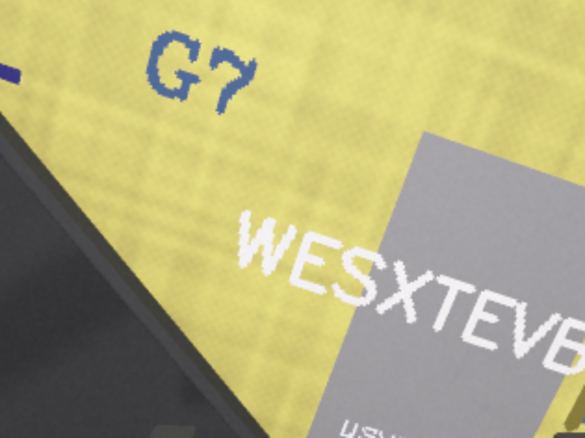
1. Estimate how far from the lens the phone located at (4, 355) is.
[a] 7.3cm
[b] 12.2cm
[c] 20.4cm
[b]
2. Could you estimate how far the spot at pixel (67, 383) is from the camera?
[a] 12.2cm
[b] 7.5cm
[a]
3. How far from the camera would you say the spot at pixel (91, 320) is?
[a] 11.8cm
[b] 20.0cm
[a]
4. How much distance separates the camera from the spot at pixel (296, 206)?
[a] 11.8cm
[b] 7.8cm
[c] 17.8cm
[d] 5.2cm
[a]
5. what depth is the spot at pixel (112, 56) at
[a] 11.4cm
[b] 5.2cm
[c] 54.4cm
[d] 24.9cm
[a]
